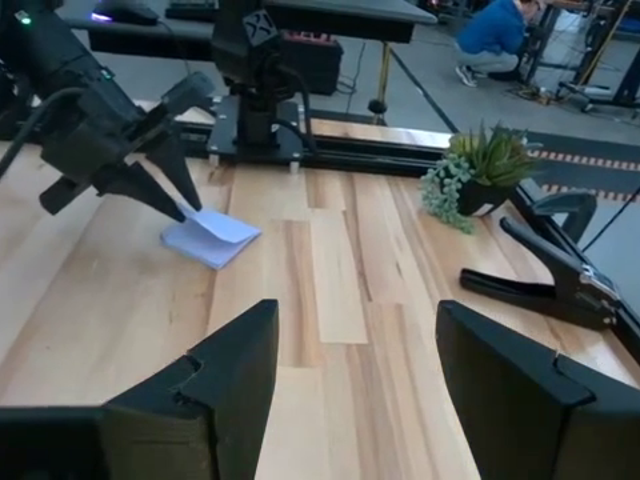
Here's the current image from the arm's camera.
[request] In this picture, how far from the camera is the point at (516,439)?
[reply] 7.2 centimetres
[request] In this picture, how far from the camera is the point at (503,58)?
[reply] 412.3 centimetres
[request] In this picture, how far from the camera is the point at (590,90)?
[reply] 399.3 centimetres
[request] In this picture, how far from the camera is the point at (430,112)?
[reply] 325.8 centimetres
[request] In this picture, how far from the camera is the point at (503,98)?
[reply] 396.4 centimetres
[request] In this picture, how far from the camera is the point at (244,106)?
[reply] 55.0 centimetres
